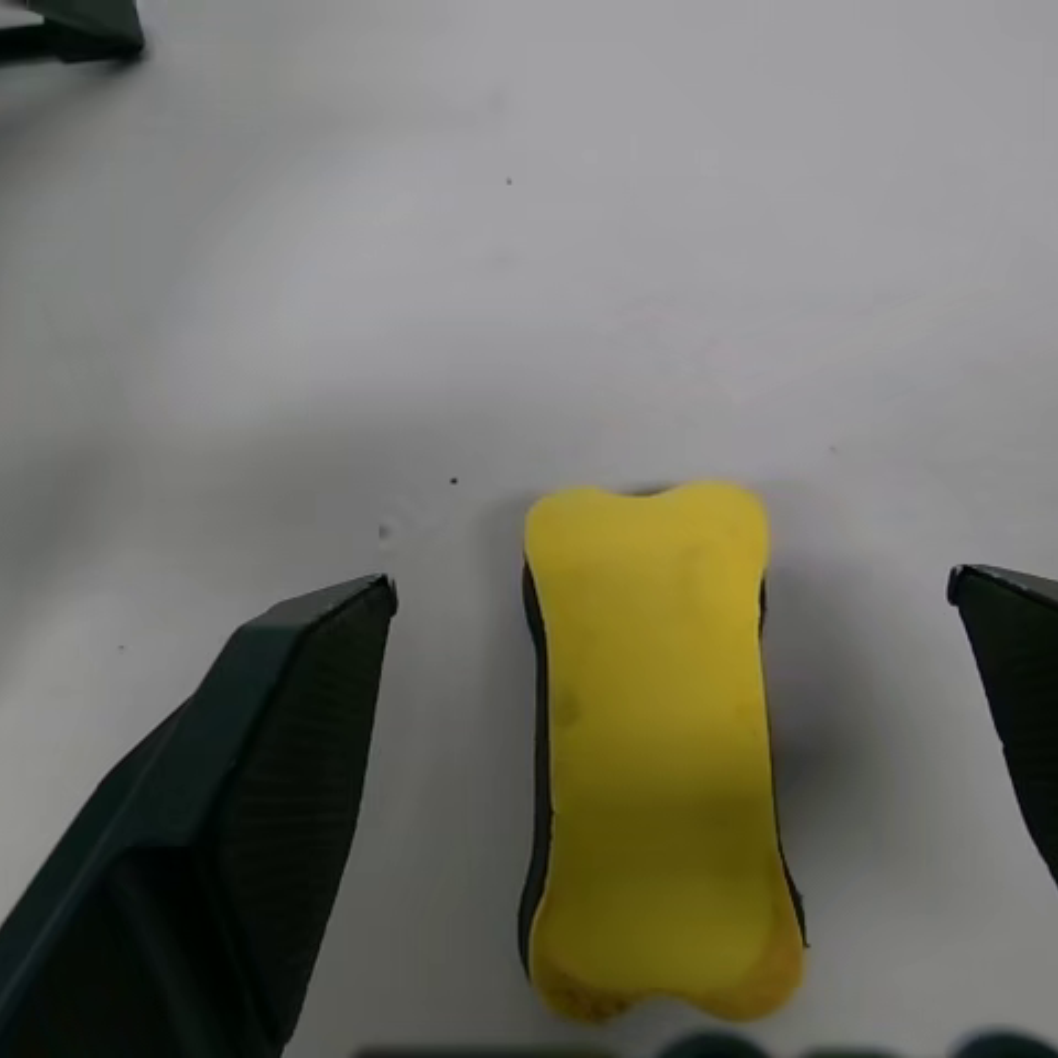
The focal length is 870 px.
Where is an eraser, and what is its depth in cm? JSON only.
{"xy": [653, 728], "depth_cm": 11.4}
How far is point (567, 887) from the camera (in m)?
0.11
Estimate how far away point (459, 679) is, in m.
0.14
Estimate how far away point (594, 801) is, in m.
0.11
